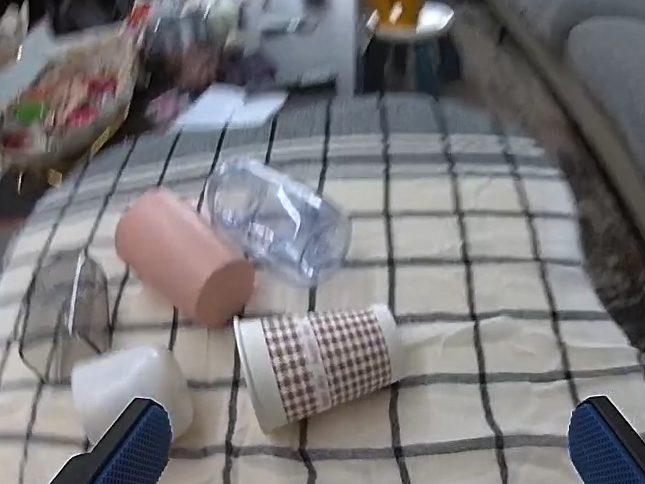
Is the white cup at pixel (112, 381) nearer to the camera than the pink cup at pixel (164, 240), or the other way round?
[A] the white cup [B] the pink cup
A
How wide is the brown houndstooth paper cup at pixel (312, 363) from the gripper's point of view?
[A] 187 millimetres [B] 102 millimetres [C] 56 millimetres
C
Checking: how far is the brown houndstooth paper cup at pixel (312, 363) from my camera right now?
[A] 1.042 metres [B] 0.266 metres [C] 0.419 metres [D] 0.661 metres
B
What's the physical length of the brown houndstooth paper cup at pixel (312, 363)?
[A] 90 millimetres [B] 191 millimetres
A
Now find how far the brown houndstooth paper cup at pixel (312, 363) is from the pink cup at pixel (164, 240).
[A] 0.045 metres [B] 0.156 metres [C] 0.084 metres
B
